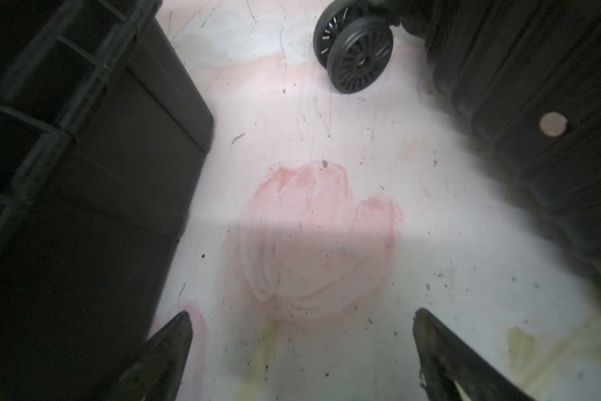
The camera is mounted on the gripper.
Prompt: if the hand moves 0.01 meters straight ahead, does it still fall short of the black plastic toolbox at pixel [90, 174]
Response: Yes

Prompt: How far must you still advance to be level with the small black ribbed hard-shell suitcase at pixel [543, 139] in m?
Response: ~0.044 meters

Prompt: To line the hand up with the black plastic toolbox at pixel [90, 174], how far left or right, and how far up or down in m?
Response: 0.098 meters to the left and 0.050 meters up

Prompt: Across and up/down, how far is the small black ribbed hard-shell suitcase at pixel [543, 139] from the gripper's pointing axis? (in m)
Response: 0.113 meters to the right and 0.062 meters up

